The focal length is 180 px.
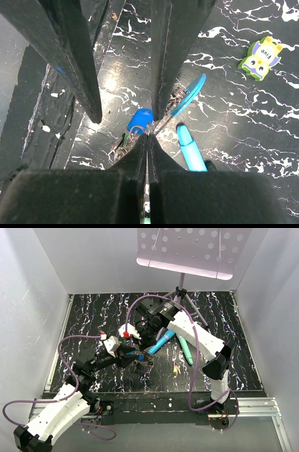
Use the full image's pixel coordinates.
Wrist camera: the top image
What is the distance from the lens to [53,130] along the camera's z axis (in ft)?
1.272

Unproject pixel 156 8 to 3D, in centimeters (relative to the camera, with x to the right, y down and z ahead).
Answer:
(0.3, -4.2, 7.2)

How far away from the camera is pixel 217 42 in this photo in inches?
13.56

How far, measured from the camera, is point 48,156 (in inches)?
15.66

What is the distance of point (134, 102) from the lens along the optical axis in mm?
369

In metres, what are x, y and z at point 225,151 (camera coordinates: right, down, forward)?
(0.159, 0.078, 0.380)

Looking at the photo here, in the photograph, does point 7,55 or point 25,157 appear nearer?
point 7,55

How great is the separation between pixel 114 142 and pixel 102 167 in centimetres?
6.2

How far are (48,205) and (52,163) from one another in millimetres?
431

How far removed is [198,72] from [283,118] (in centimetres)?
19.8

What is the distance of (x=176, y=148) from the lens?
38.2 cm

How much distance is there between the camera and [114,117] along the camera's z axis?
37.5cm

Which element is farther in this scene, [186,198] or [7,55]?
[7,55]

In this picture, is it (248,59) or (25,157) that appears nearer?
(248,59)

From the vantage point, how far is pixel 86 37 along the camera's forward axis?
0.313 feet

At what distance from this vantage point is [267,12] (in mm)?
333

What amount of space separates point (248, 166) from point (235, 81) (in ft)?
0.597

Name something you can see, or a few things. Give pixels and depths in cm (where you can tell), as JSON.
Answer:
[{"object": "shiny black table", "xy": [110, 84], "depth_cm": 36.4}, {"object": "keyring", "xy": [188, 96]}]
